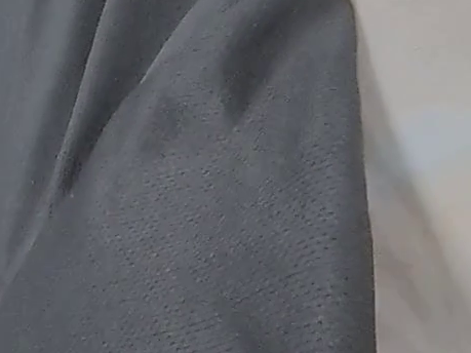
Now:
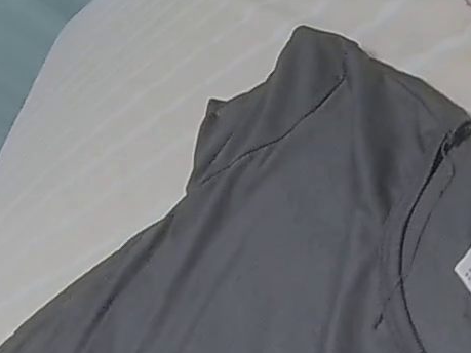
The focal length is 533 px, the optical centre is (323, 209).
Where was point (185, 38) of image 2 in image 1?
out of view
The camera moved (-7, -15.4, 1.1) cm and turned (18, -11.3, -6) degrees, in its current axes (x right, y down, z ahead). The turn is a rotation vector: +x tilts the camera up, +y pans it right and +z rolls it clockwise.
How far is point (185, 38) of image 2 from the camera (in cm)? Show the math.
Same point in image 1: out of view, so can't triangulate
Estimated depth ≈ 68.2 cm
